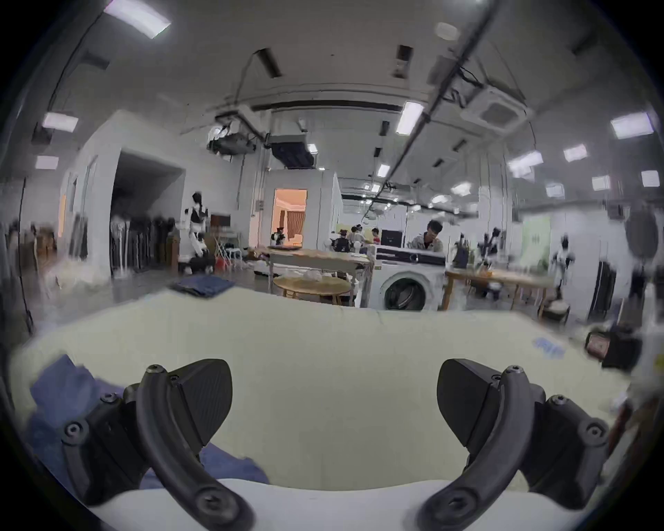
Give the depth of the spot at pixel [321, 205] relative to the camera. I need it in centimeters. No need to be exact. 618 cm
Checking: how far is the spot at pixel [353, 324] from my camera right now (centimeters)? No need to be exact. 73 cm
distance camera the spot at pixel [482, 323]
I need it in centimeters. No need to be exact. 77 cm
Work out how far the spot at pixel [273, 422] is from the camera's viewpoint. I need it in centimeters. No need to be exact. 26 cm
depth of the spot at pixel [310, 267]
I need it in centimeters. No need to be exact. 159 cm
